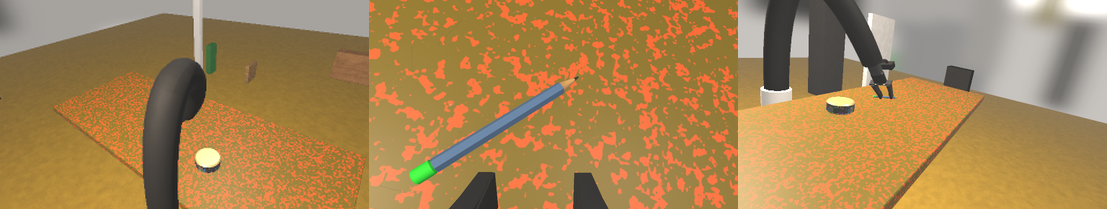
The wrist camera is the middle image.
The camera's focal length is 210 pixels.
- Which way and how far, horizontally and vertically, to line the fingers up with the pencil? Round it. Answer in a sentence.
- The move is 3 cm to the left and 2 cm up.
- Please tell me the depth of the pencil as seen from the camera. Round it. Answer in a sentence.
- I'd say 12 cm.
